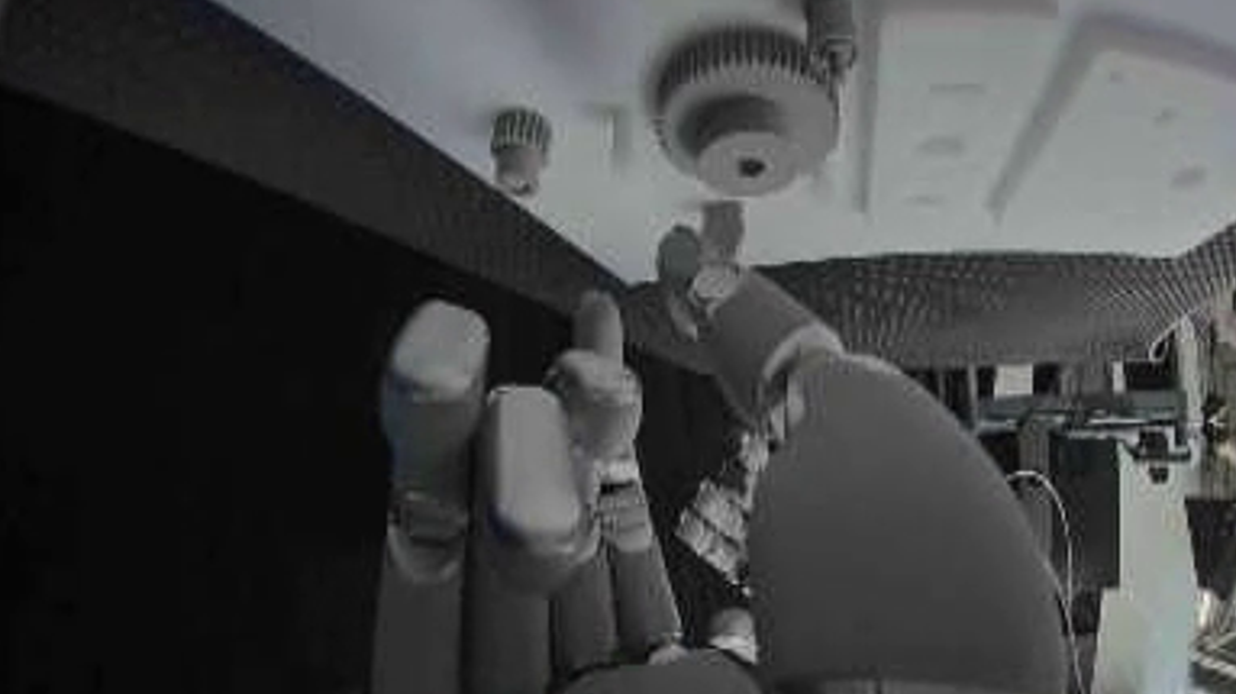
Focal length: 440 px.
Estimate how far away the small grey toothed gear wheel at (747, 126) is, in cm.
12.3
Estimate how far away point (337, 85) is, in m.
0.104
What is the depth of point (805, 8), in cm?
9.3
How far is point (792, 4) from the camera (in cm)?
9.3
